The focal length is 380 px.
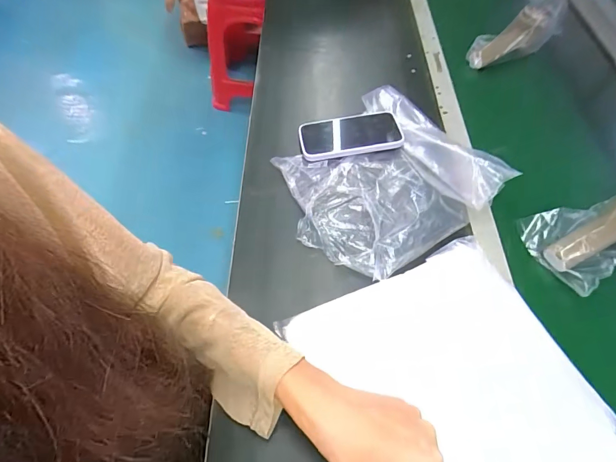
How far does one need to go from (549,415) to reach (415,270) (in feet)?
0.614

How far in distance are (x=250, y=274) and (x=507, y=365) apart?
0.303 m

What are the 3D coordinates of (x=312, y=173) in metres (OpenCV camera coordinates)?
(0.007, -0.082, 0.546)

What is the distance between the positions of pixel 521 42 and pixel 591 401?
571 millimetres

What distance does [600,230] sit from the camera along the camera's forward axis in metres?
0.434

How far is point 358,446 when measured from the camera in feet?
0.906

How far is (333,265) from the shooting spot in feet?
1.530

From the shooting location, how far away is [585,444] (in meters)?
0.344

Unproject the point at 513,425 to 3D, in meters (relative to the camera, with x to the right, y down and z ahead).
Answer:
(0.202, 0.191, 0.375)

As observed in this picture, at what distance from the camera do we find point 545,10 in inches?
24.76

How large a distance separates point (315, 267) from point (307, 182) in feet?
0.421

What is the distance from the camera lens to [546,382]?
15.00 inches

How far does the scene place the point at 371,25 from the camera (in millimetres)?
804

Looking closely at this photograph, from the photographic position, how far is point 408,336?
0.433 m

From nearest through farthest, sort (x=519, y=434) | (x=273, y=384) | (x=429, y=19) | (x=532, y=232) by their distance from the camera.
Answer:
(x=273, y=384)
(x=519, y=434)
(x=532, y=232)
(x=429, y=19)

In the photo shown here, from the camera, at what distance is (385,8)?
0.808m

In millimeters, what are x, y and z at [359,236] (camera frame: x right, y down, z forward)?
(66, 7, 488)

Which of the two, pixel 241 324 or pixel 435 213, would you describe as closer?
pixel 241 324

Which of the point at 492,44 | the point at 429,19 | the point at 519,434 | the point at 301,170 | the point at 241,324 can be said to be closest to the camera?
the point at 241,324

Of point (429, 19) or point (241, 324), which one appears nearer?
point (241, 324)

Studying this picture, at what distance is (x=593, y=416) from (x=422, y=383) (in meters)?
0.152

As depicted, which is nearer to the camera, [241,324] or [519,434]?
[241,324]

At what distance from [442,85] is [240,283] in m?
0.465
